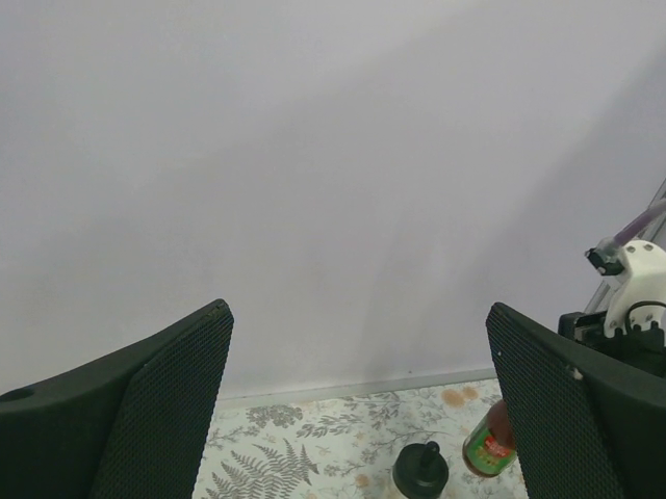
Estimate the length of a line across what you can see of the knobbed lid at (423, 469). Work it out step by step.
Physical size ≈ 6.5 cm
Edges: (392, 469), (447, 469)
Apparent size = 447 - 392 = 55 px
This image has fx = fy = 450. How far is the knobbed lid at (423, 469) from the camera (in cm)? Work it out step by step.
Distance from the camera = focal length × physical size / apparent size = 450 × 6.5 / 55 = 53.2 cm
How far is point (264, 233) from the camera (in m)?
0.537
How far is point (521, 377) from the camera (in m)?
0.119
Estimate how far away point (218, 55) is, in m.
0.417
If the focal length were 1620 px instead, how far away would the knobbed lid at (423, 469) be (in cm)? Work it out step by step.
Distance from the camera = focal length × physical size / apparent size = 1620 × 6.5 / 55 = 191.5 cm
